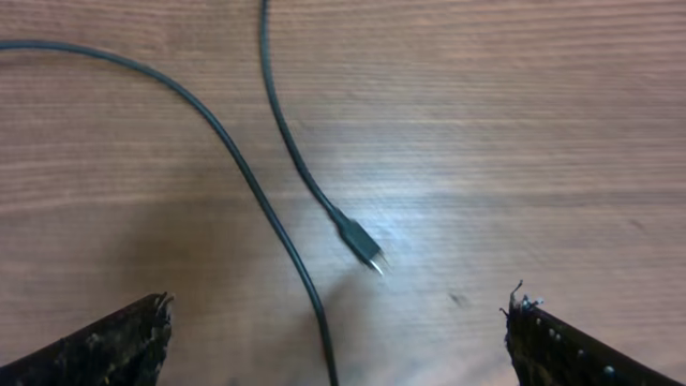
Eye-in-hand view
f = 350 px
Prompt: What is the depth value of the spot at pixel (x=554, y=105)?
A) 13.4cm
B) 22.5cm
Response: B

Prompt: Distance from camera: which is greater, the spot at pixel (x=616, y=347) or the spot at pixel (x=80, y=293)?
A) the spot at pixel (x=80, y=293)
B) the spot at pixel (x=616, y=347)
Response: B

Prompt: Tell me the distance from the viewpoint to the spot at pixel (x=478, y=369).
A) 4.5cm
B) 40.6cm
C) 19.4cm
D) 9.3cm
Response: C

